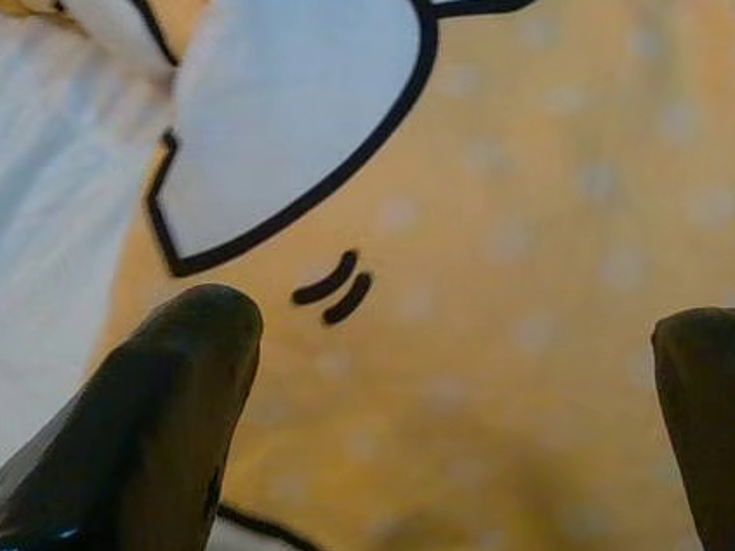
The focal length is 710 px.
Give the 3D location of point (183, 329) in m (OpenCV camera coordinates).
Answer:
(-0.022, 0.006, 0.087)

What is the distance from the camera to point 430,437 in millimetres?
187

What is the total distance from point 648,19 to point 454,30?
51mm

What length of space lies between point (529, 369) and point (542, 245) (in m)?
0.031

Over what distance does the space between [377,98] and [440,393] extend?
0.081 meters

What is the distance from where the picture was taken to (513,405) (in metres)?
0.178

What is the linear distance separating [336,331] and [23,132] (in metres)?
0.207

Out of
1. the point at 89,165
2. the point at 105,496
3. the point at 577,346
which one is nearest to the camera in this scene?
the point at 105,496

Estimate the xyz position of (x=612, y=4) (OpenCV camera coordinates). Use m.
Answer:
(0.065, -0.072, 0.184)

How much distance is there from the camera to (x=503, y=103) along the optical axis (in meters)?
0.182

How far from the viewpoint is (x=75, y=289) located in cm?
26.3

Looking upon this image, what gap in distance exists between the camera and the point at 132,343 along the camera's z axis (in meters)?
0.083

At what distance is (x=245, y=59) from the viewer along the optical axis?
0.207 metres

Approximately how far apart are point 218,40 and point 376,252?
8.3 centimetres

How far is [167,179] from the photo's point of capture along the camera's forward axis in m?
0.213

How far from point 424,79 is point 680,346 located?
117 millimetres

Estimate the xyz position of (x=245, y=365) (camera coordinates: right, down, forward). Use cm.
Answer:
(-1.8, 1.3, 10.5)

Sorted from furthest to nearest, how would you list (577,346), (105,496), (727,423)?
(577,346)
(727,423)
(105,496)

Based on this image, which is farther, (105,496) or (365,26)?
(365,26)

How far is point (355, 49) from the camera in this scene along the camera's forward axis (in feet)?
0.648

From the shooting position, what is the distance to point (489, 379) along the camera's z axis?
178 mm

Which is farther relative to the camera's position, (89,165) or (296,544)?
(89,165)

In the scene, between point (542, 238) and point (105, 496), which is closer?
point (105, 496)
